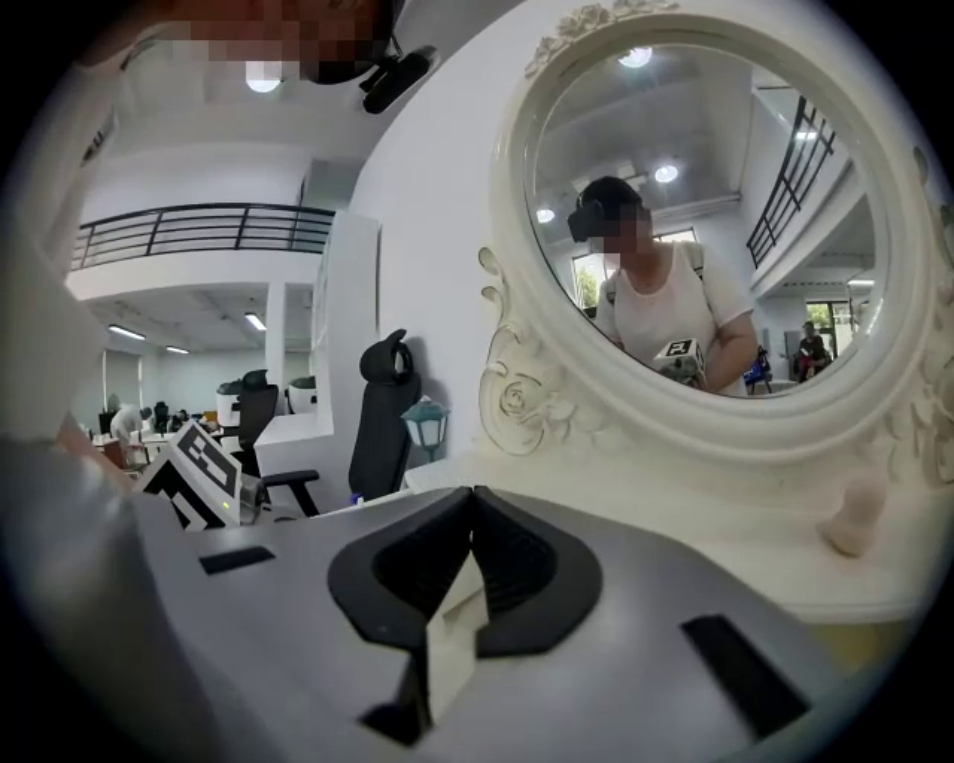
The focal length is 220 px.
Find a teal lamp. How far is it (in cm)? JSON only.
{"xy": [425, 419], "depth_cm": 34.5}
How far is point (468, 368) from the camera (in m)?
0.515
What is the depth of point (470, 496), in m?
0.100
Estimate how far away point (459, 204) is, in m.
0.492
